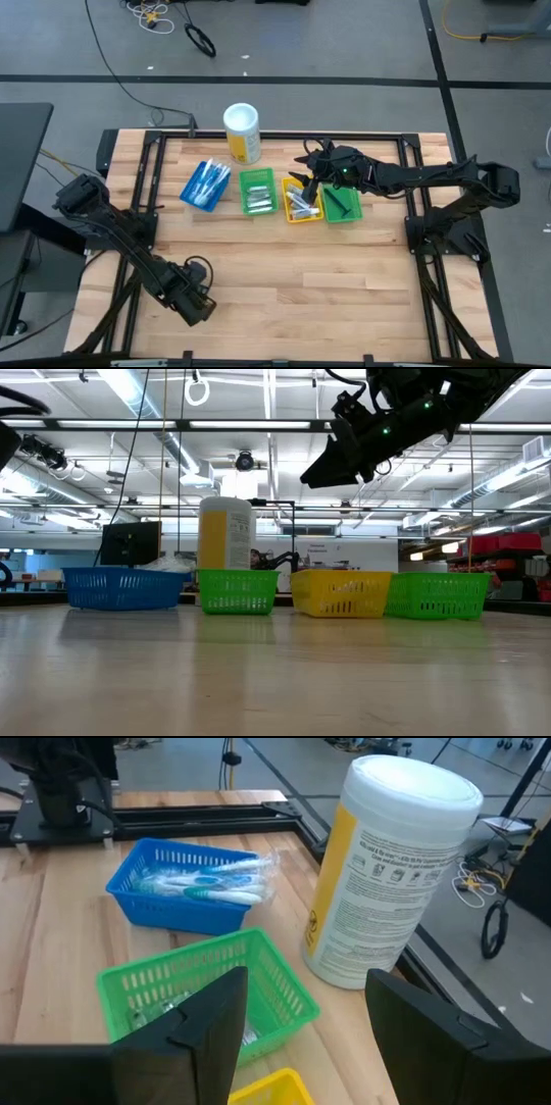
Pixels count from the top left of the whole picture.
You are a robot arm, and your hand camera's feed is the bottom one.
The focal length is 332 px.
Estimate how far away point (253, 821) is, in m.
0.584
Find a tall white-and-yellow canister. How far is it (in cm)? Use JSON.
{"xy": [392, 870], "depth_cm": 25.8}
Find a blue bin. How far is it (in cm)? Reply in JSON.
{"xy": [178, 890], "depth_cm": 37.0}
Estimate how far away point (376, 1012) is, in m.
0.096
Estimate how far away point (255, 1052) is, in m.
0.263
